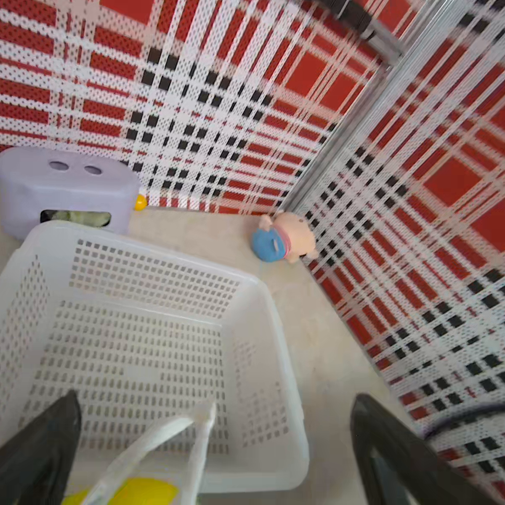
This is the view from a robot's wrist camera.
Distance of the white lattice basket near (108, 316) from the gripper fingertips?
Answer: approximately 37.5 cm
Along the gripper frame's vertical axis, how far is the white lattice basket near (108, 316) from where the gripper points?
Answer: down 19.2 cm
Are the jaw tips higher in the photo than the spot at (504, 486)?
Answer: yes
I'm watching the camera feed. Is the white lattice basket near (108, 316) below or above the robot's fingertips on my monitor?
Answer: above
